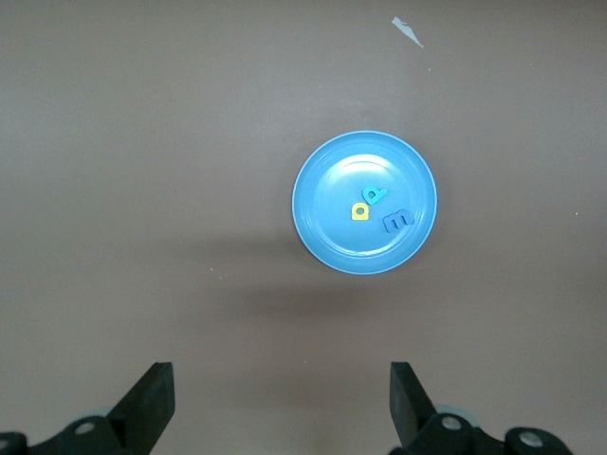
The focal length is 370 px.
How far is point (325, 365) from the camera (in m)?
0.57
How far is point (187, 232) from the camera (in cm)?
53.6
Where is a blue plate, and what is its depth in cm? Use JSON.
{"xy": [365, 189], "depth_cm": 51.3}
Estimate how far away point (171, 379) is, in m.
0.15
